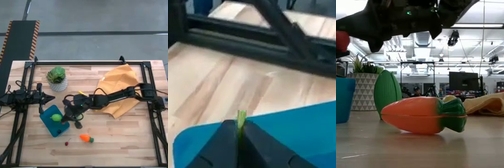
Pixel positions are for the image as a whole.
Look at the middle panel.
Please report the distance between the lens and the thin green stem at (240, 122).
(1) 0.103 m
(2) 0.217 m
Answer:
(1)
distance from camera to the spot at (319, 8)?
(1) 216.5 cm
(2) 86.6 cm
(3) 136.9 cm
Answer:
(1)
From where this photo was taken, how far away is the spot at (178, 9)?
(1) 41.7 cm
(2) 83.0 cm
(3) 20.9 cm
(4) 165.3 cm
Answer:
(1)
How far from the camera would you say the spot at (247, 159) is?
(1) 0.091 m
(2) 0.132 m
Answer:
(1)
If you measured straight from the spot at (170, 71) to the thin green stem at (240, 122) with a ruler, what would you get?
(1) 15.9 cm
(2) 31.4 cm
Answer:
(2)
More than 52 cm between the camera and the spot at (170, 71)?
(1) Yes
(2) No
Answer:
(2)
